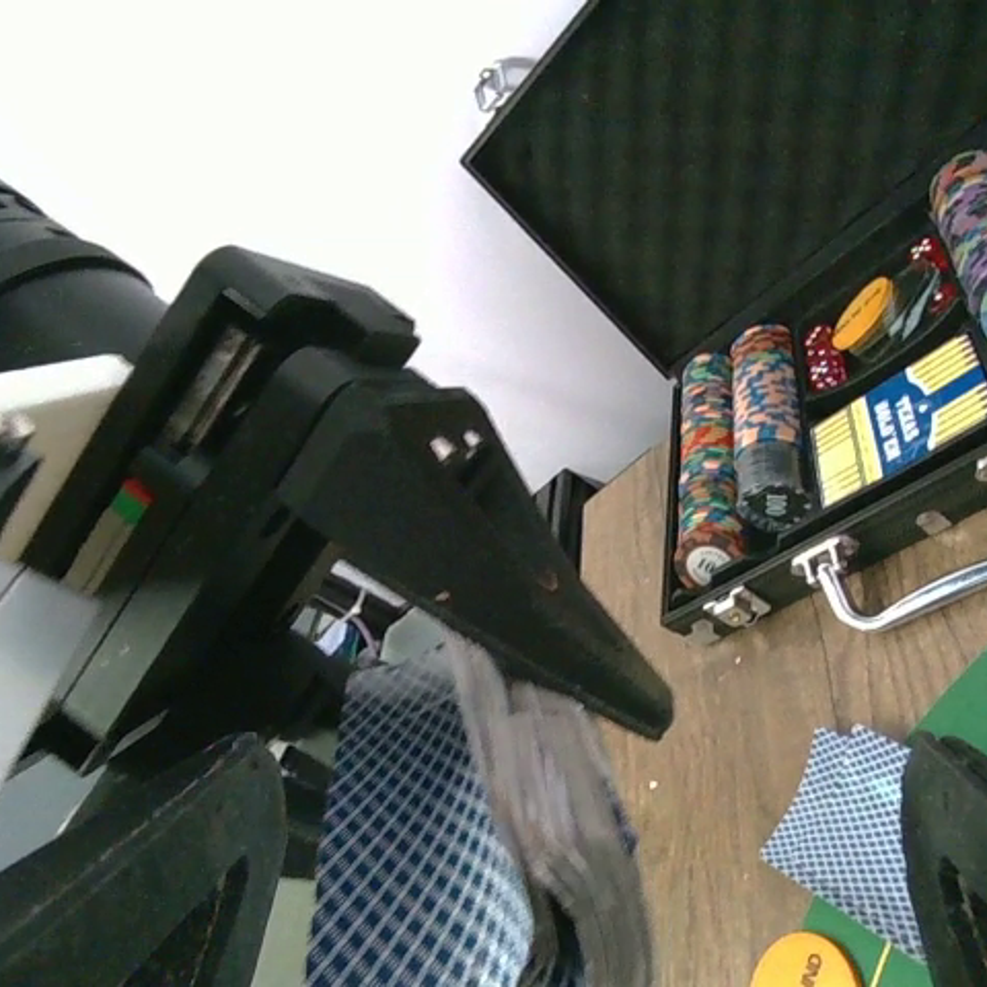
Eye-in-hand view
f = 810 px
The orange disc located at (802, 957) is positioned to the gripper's right.
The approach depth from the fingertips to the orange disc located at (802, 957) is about 125 mm.
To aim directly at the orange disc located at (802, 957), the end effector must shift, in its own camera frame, down.
